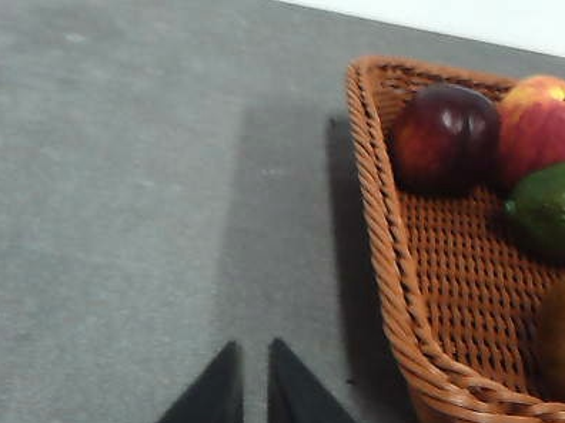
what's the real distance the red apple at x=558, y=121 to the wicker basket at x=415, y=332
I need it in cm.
20.8 centimetres

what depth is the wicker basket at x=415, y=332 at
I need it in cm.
21.8 centimetres

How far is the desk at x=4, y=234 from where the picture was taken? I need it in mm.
302 millimetres

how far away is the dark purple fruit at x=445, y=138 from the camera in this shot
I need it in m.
0.364 metres

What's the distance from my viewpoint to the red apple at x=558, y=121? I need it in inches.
14.5 inches

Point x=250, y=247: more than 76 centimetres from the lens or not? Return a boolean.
False

